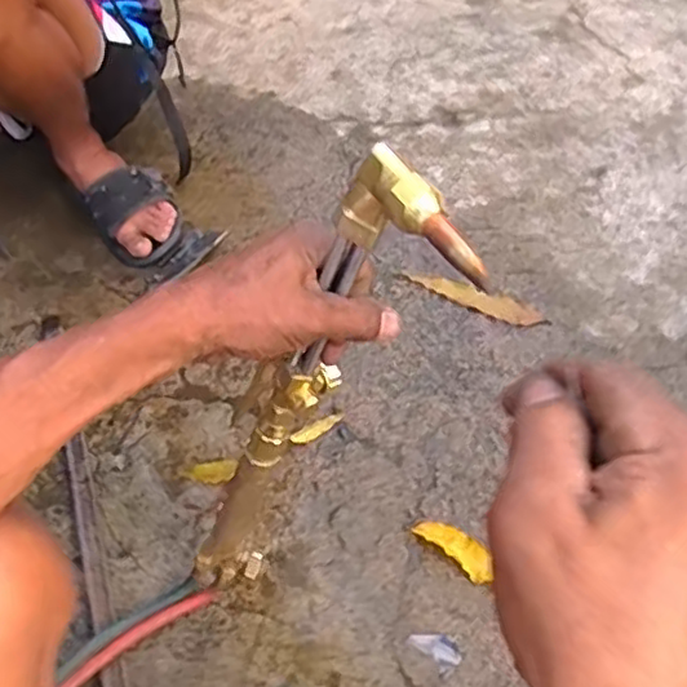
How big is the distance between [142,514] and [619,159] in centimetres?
83.1

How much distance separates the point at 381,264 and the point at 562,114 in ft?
1.41

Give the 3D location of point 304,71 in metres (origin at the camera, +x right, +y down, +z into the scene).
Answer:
(-0.070, -0.483, 1.294)

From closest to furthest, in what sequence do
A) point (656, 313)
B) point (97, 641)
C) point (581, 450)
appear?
point (581, 450), point (97, 641), point (656, 313)

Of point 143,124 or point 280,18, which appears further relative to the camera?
point 280,18

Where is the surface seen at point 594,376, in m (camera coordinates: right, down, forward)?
(0.083, 0.011, 0.240)

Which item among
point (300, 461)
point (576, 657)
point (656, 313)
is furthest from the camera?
point (656, 313)

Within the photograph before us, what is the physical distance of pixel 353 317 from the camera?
407 millimetres

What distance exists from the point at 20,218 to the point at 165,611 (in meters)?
0.64

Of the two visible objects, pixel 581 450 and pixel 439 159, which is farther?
pixel 439 159

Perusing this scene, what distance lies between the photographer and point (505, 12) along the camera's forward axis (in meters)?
1.37

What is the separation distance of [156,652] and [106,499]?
6.81 inches

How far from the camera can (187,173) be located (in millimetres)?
1121

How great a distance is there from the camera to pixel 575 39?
4.245ft

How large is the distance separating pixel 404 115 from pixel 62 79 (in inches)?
22.58

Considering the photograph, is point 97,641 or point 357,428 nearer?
point 97,641

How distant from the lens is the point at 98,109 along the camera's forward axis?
3.245 feet

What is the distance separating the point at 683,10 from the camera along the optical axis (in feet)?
4.35

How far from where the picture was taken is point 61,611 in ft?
1.26

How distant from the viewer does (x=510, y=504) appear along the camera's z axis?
0.704 feet

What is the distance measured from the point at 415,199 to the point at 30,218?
875 mm

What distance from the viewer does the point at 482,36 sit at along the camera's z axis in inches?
52.30

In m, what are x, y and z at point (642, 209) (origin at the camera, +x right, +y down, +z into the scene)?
(0.416, -0.186, 1.012)
